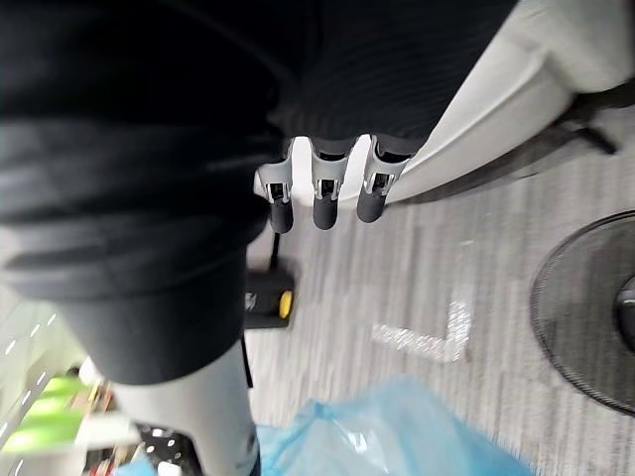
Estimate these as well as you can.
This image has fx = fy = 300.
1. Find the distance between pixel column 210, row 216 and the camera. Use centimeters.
5.6 cm
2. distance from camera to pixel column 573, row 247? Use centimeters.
57.8 cm
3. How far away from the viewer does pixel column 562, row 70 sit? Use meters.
0.389 m
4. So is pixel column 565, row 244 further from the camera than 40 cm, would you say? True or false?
true
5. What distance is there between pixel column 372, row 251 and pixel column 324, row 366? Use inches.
21.6 in
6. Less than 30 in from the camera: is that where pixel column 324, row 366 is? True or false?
false
